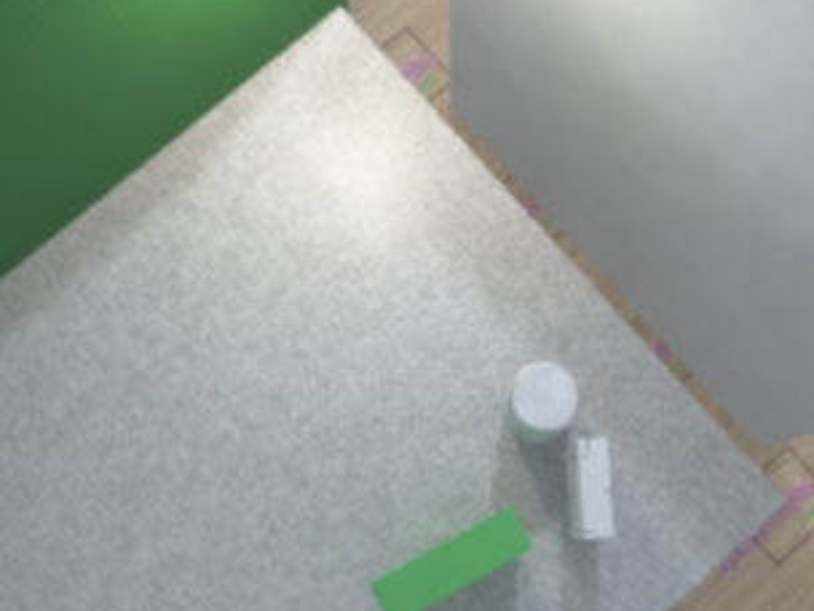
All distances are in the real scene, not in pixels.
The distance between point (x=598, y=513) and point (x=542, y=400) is 0.13 m.
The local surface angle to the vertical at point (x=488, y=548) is 90 degrees.
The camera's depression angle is 77 degrees.
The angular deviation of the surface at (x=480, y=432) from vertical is 90 degrees.
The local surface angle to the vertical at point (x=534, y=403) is 90 degrees.
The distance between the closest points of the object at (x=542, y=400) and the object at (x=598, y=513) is 0.02 m.
